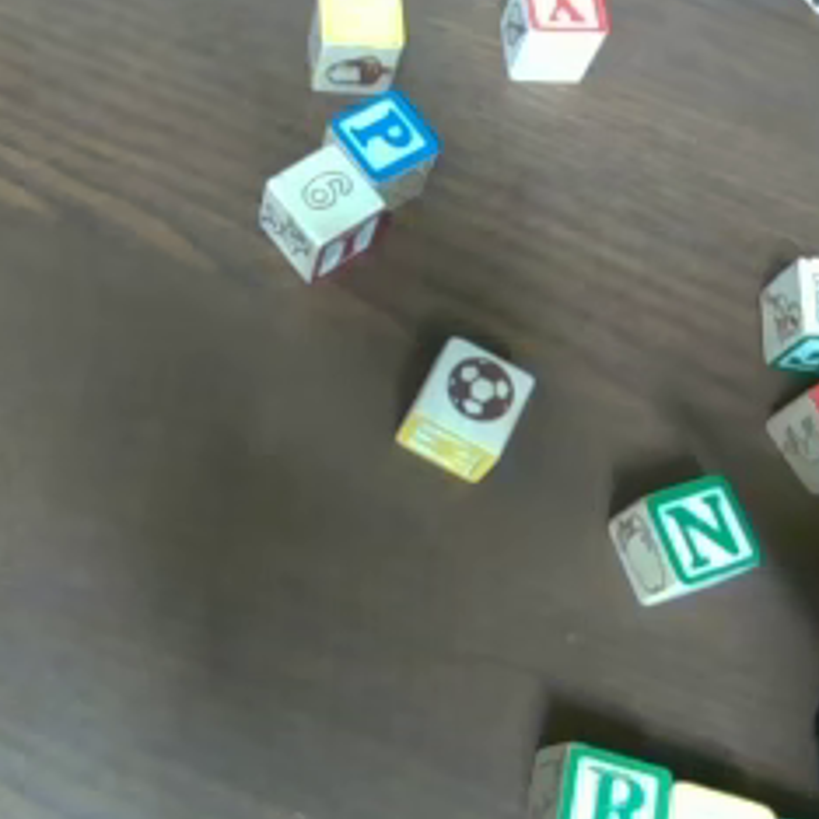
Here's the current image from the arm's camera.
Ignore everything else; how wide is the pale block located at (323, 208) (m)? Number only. 0.037
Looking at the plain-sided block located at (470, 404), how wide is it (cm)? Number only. 3.0
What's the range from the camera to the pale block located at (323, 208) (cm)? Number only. 38.1
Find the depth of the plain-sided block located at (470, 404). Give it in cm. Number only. 35.4
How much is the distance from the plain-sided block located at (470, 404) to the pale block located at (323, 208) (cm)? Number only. 8.2
